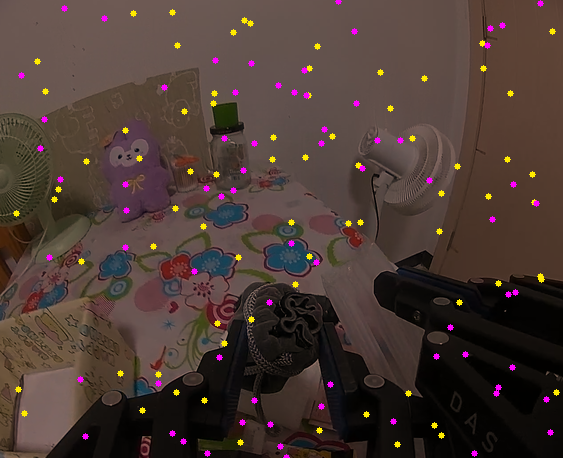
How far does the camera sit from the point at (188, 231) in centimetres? ~45.8 cm.
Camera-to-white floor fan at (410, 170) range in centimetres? ~70.0 cm.
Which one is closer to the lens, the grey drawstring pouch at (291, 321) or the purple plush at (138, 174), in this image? The grey drawstring pouch.
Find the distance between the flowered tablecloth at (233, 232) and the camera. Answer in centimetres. ~44.7 cm.
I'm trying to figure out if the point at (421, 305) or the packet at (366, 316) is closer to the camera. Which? The point at (421, 305).
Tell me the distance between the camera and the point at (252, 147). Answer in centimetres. ~70.8 cm.
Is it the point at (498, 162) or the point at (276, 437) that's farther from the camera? The point at (498, 162).
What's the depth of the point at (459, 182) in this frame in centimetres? ~105.6 cm.
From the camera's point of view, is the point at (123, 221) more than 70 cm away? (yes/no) No.
